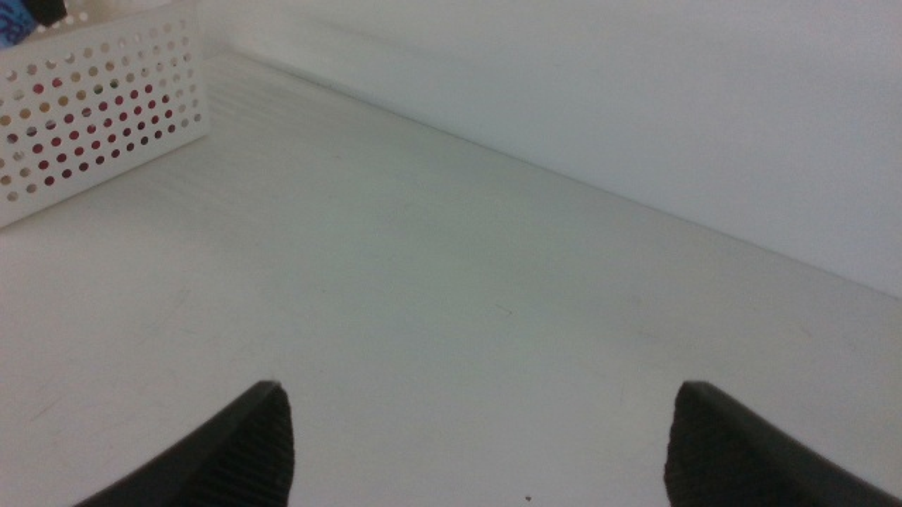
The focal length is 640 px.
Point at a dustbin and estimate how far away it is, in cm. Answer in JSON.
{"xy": [97, 97], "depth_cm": 56.0}
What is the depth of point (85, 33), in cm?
52.4
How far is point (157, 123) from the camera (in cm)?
62.7
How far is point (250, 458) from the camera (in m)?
0.10
